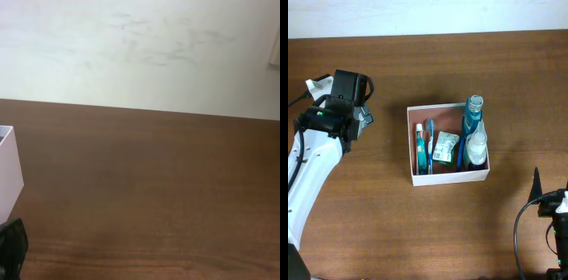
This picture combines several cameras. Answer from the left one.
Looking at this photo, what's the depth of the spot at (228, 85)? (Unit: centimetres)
59 cm.

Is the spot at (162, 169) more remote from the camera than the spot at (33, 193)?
Yes.

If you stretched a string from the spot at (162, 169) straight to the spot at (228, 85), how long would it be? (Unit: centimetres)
30 cm.

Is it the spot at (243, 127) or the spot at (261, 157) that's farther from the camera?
The spot at (243, 127).

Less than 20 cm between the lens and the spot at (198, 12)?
No.

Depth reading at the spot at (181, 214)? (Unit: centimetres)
34 cm.

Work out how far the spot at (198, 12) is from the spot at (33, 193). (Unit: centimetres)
46 cm.

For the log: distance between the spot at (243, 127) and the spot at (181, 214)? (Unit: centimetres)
34 cm.

